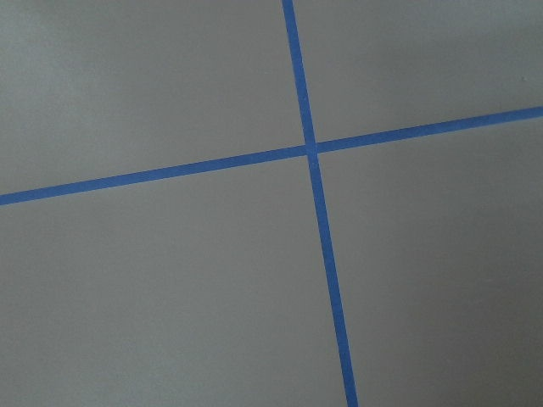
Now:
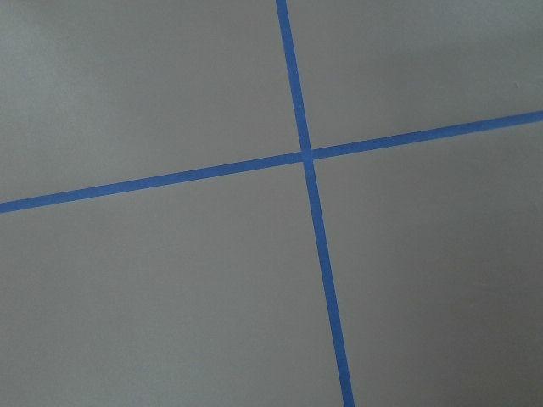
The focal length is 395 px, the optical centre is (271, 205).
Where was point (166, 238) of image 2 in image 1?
[168, 232]
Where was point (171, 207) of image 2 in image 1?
[173, 200]
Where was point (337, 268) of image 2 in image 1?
[340, 263]
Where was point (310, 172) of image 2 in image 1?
[315, 165]
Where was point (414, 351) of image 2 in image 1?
[418, 347]
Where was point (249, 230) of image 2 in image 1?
[252, 224]
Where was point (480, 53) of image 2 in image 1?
[487, 46]
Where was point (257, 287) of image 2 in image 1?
[260, 281]
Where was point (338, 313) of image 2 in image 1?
[342, 308]
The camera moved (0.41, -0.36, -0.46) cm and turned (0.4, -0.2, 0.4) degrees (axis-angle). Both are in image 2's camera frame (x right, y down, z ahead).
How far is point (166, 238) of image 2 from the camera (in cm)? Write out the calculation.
In image 1: (168, 232)
Lens distortion: small
With the camera's turn undone = (168, 232) rotated by (-0.4, 0.2, -0.4) degrees = (170, 235)
Disparity in x = 170 − 166 = 4 px, too small to triangulate
Depth ≈ 37.1 cm
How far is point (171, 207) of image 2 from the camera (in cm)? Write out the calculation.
In image 1: (173, 200)
Lens distortion: small
With the camera's turn undone = (173, 200) rotated by (-0.4, 0.2, -0.4) degrees = (174, 203)
Disparity in y = 203 − 207 = -4 px, too small to triangulate
Depth ≈ 37.1 cm
